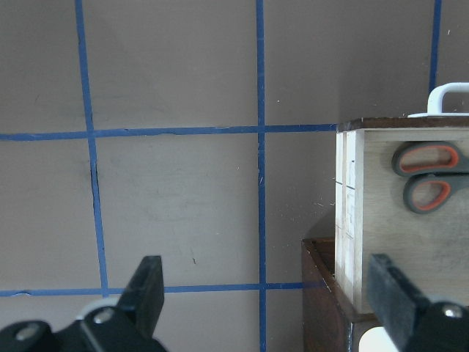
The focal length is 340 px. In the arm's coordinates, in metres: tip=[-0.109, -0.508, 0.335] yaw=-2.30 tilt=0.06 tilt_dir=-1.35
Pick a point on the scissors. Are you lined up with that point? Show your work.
Scissors: at (435, 165)
Spot straight below the gripper: (245, 166)
Offset right in the image ≈ 0.204 m
Offset up in the image ≈ 0.012 m
Image right, in the arm's axes = (cos(yaw), sin(yaw)) = (cos(-2.30), sin(-2.30)) = (-0.666, -0.746)
Image up, in the arm's axes = (-sin(yaw), cos(yaw)) = (0.746, -0.666)
Move = offset right · image right + offset up · image up = 0.204 · (-0.666, -0.746) + 0.012 · (0.746, -0.666) = (-0.127, -0.160) m
Goal = tip + move = (-0.109, -0.508) + (-0.127, -0.160) = (-0.236, -0.668) m
Length of the move = √((-0.127)² + (-0.160)²) = 0.204 m
Lined up (within 0.02 m)? 0.204 ≥ 0.02, so no
